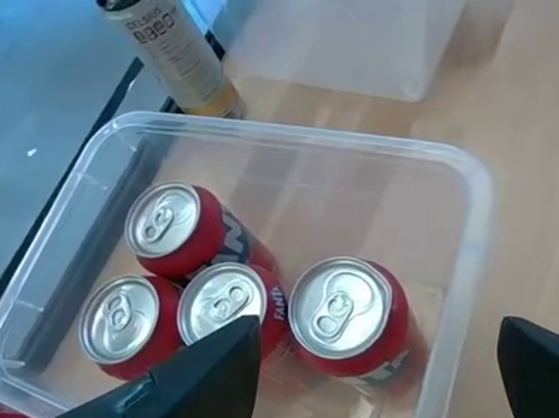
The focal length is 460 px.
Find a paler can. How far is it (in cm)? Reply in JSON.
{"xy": [358, 339], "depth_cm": 22.3}
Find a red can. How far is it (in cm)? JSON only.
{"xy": [185, 234], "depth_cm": 27.8}
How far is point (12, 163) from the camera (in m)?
1.940
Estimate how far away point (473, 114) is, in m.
0.401
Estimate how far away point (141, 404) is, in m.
0.065
